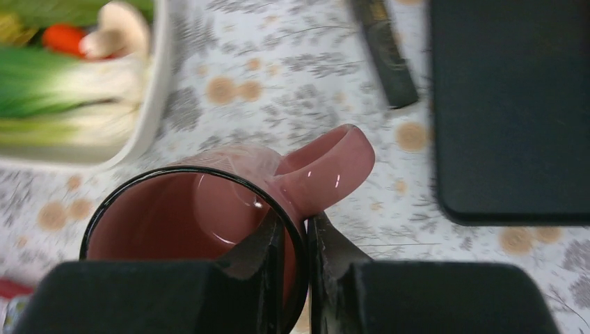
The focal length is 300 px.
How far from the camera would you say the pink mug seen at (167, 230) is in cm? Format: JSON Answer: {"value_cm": 15.9}
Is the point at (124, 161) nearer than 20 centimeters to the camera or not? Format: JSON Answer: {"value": false}
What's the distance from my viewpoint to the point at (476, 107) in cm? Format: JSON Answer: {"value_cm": 39.2}
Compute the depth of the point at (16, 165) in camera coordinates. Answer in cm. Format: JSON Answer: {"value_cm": 33.2}
